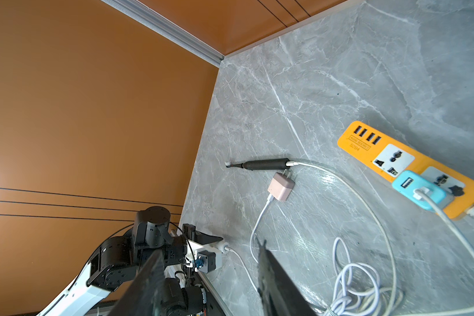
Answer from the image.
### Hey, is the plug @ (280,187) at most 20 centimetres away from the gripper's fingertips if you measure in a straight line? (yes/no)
no

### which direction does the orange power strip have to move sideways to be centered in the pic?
left

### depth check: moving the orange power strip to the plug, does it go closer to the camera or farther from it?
farther

